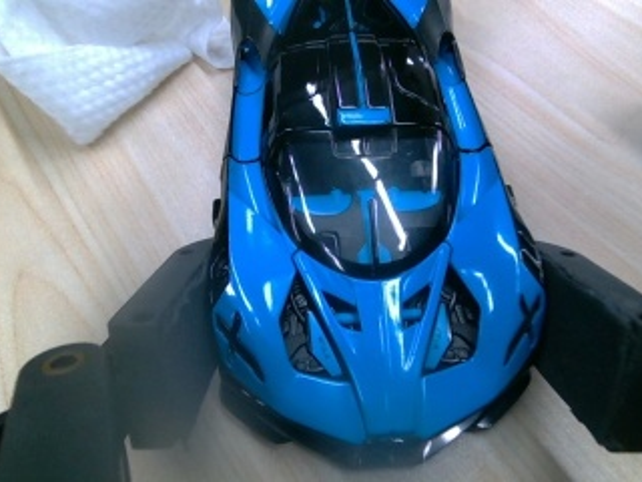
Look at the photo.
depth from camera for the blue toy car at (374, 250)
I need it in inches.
approximately 3.3 inches
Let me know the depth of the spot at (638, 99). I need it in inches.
approximately 5.6 inches
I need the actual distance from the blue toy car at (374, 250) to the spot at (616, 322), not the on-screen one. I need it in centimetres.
approximately 4.1 centimetres
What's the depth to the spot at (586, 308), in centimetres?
approximately 6.8 centimetres
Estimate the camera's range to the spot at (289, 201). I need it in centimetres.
approximately 8.1 centimetres
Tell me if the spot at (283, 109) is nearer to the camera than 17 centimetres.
yes
